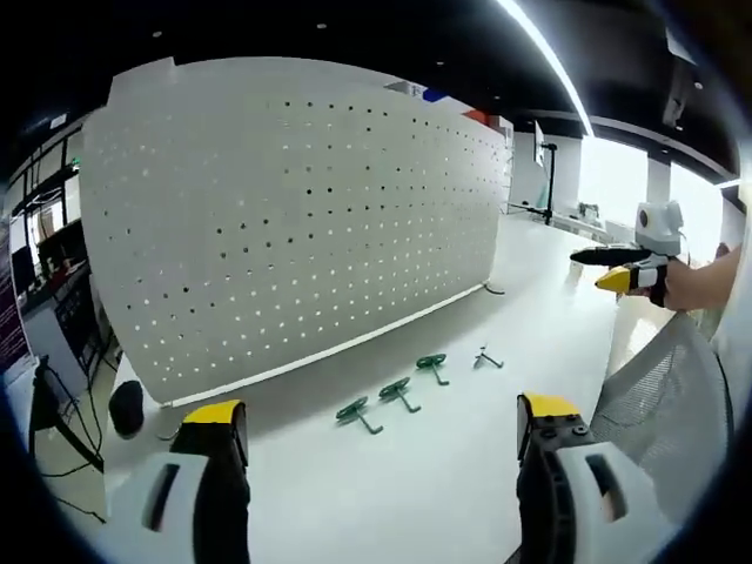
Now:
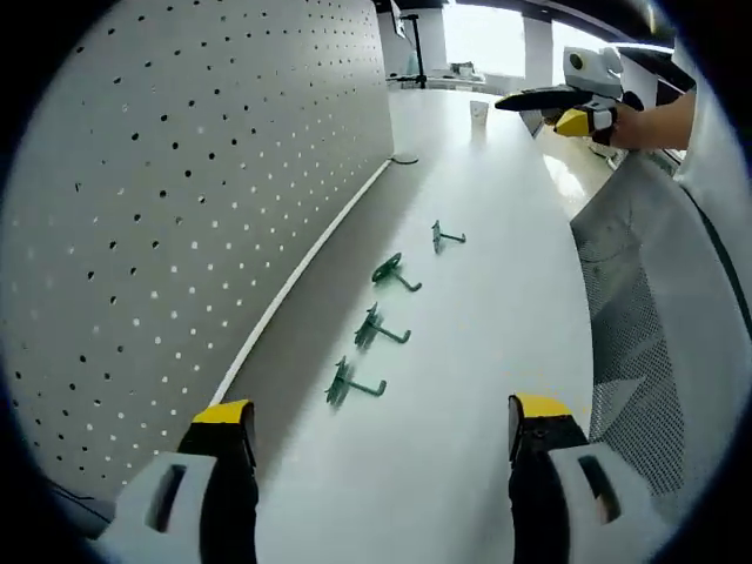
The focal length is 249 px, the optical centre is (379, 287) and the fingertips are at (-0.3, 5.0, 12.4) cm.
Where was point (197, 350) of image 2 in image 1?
[257, 344]
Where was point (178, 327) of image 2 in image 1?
[253, 321]
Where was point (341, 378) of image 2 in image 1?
[355, 408]
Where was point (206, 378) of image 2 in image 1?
[252, 364]
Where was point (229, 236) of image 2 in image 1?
[323, 288]
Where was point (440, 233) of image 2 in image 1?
[483, 353]
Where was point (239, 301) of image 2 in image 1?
[303, 333]
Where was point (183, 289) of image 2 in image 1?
[272, 303]
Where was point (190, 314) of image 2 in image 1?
[267, 320]
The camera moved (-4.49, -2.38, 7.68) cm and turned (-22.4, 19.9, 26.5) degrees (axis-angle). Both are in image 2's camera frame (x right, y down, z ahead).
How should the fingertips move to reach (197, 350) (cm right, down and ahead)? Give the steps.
In image 1: (257, 344)
Lens distortion: too large to triangulate
Estimated depth ≈ 17.3 cm
Right of the camera ≈ -16.2 cm
Down from the camera ≈ 5.7 cm
Offset = (right, down, depth) - fingertips = (-16.2, 5.7, 17.3) - (-0.3, 5.0, 12.4) = (-15.9, 0.7, 4.9) cm
Would the fingertips close on that exact spot? no
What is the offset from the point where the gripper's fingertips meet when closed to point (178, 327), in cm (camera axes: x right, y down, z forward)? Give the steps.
In image 1: (253, 321)
Lens distortion: too large to triangulate
Estimated depth ≈ 15.1 cm
Right of the camera ≈ -16.4 cm
Down from the camera ≈ 3.3 cm
Offset = (right, down, depth) - fingertips = (-16.4, 3.3, 15.1) - (-0.3, 5.0, 12.4) = (-16.1, -1.7, 2.7) cm
Would the fingertips close on that exact spot? no
